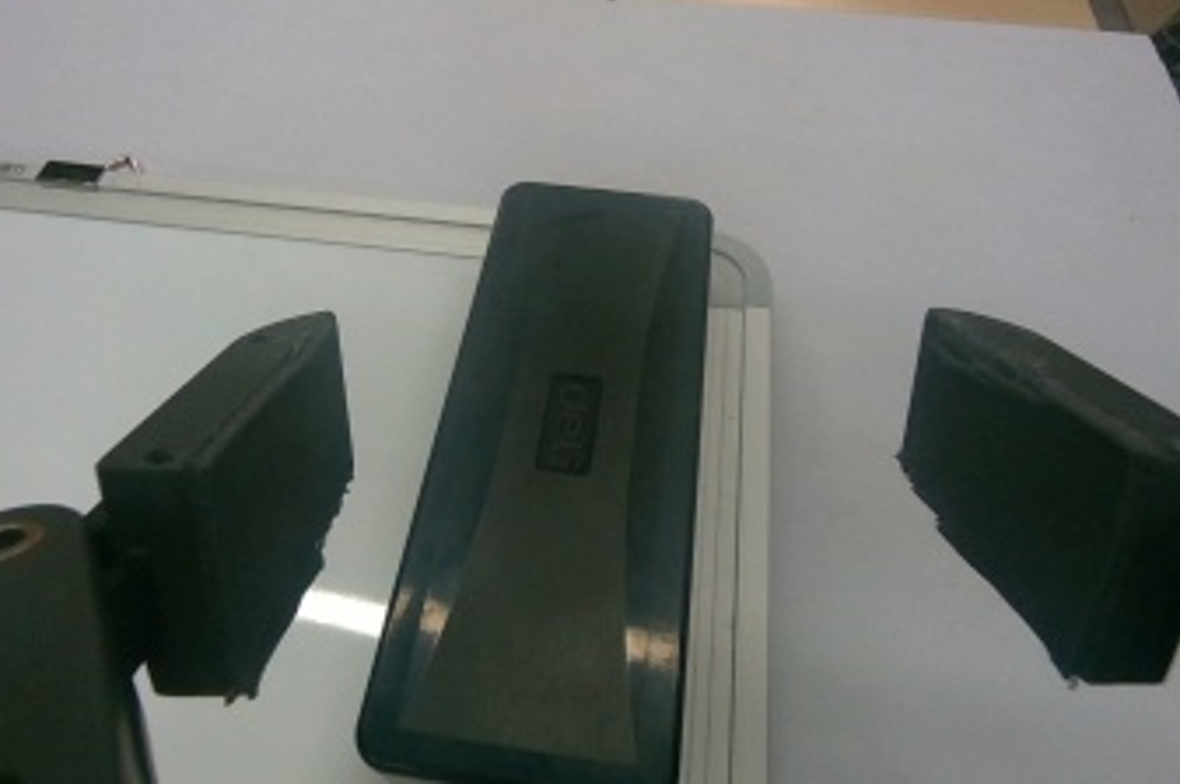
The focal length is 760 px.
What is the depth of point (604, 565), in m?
0.132
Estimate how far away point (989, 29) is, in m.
0.284
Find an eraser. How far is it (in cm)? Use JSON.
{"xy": [568, 470], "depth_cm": 14.2}
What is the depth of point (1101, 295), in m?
0.210
